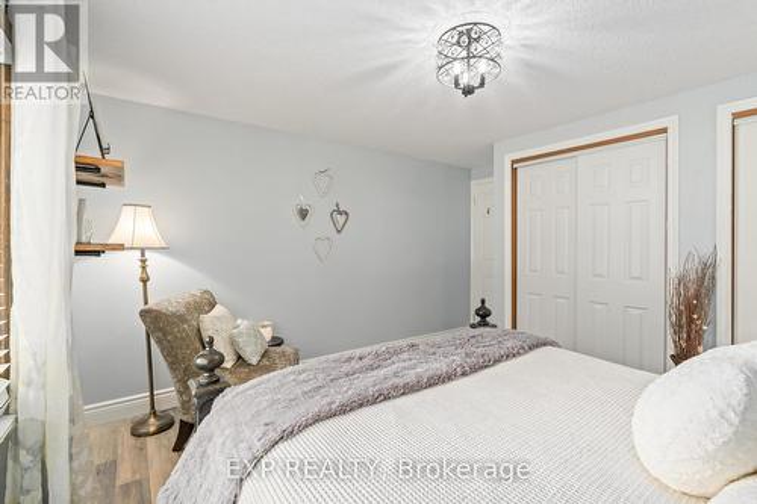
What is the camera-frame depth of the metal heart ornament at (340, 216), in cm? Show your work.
Opposite edges: (338, 202), (338, 234)
Actual size across the view ≈ 32.7 cm
Size in pixels = 234 - 202 = 32 px
Focal length ≈ 370 px
Depth = focal length * actual size / size in pixels = 370 * 32.7 / 32 = 378.1 cm
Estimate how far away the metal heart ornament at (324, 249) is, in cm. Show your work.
Opposite edges: (323, 236), (323, 262)
Actual size across the view ≈ 25.5 cm
Size in pixels = 262 - 236 = 26 px
Depth = focal length * actual size / size in pixels = 370 * 25.5 / 26 = 362.9 cm
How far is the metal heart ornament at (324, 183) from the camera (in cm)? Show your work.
Opposite edges: (323, 168), (323, 196)
Actual size across the view ≈ 27.6 cm
Size in pixels = 196 - 168 = 28 px
Depth = focal length * actual size / size in pixels = 370 * 27.6 / 28 = 364.7 cm
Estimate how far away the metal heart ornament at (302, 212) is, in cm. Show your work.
Opposite edges: (303, 202), (303, 225)
Actual size across the view ≈ 21.8 cm
Size in pixels = 225 - 202 = 23 px
Depth = focal length * actual size / size in pixels = 370 * 21.8 / 23 = 350.7 cm
